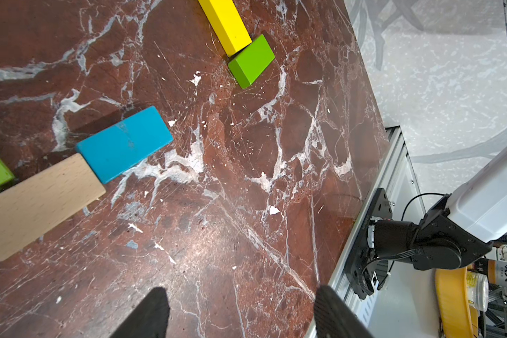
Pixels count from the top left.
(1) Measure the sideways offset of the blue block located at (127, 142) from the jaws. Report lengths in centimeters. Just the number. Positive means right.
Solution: -8.1
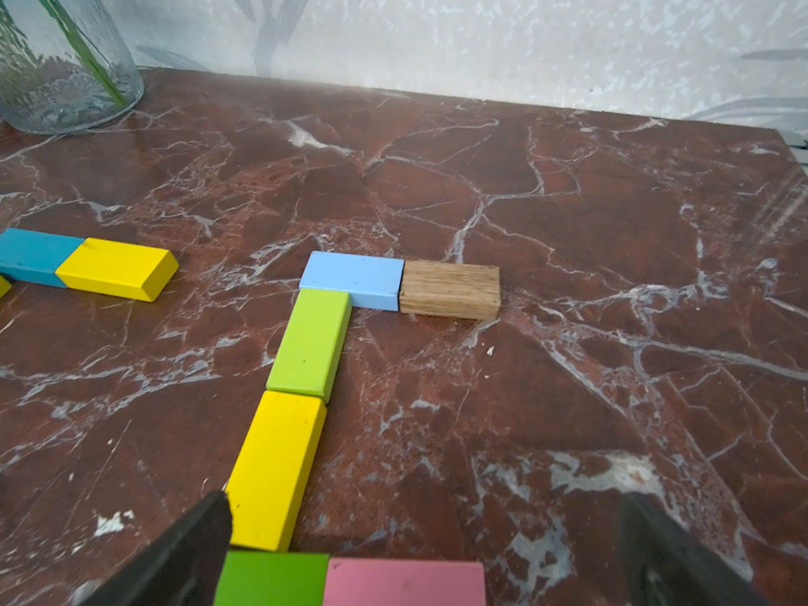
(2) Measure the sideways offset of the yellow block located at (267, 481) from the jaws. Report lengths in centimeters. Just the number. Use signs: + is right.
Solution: -6.8
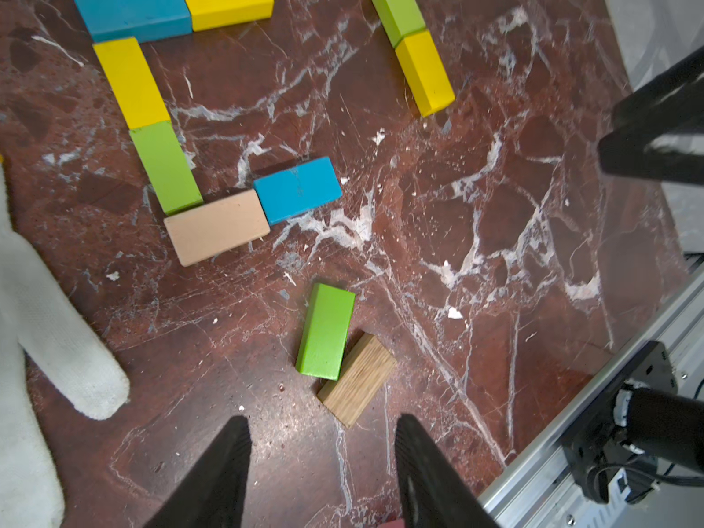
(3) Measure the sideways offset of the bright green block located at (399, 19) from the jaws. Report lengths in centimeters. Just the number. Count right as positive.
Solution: +6.5
